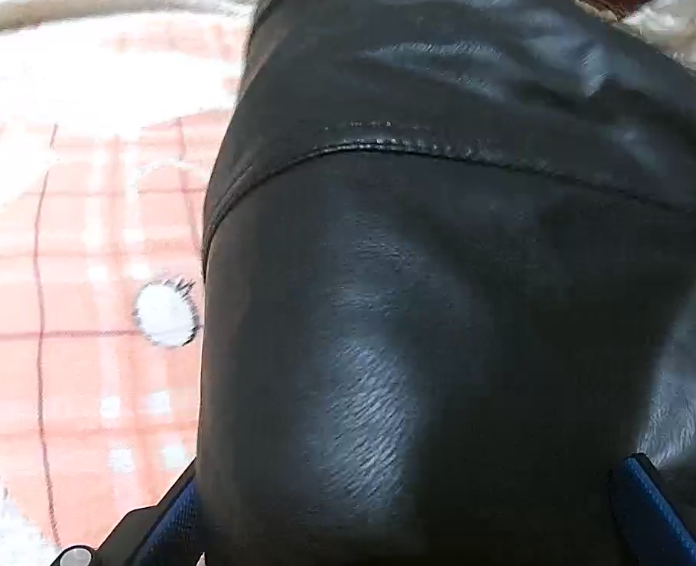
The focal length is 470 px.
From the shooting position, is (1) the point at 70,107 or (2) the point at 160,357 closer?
(2) the point at 160,357

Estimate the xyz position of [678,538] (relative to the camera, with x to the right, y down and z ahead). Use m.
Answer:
(0.060, 0.046, 0.061)

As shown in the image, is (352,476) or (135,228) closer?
(352,476)

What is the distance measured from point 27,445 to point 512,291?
0.162 meters

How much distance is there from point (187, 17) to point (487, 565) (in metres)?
0.417

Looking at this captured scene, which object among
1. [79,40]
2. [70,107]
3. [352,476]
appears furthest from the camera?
[79,40]

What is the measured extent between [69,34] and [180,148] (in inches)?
7.68

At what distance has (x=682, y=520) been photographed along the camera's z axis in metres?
0.064

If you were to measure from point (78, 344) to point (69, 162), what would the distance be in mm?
109

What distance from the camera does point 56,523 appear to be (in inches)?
4.68

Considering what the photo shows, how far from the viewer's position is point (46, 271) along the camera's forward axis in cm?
17.2

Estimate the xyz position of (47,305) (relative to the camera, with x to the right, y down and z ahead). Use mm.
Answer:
(-123, 5, 164)

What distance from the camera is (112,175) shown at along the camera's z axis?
0.699ft

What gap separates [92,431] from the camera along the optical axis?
5.60 inches

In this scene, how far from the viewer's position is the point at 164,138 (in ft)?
0.782

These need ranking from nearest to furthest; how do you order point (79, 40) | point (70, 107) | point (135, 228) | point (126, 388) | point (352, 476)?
point (352, 476) → point (126, 388) → point (135, 228) → point (70, 107) → point (79, 40)

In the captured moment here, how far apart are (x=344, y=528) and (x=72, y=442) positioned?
11.6cm

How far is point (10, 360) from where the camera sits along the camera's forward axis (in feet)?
0.477

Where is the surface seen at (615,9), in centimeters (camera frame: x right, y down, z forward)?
(91.1, -103.5, 130.0)

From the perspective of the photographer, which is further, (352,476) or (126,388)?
(126,388)

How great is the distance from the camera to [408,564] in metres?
0.074

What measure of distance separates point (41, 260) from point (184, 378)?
87 millimetres

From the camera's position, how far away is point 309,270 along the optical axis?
0.289 ft
